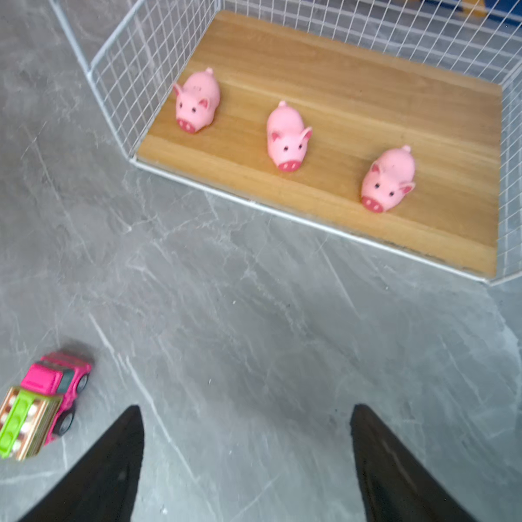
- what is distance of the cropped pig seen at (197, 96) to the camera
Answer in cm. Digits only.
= 23.0
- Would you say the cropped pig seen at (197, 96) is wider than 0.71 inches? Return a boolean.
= True
